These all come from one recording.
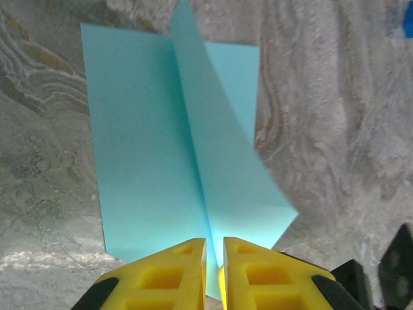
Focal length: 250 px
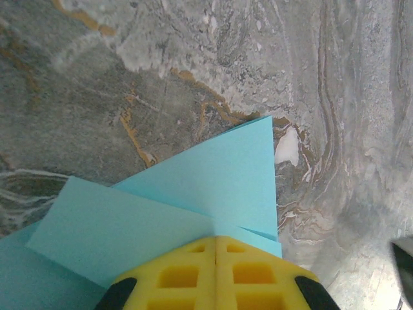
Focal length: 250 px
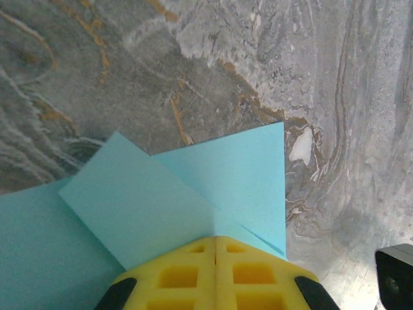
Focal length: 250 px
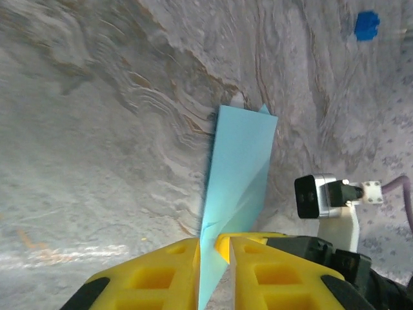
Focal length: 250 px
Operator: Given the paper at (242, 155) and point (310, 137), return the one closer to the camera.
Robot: The paper at (242, 155)
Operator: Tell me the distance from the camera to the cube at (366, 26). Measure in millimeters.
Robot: 378mm
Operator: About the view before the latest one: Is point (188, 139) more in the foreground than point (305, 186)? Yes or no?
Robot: Yes
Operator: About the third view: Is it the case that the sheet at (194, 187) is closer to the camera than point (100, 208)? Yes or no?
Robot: No
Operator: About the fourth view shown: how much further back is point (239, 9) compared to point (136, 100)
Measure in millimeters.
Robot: 49mm
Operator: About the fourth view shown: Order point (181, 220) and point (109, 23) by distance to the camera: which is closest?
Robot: Point (109, 23)
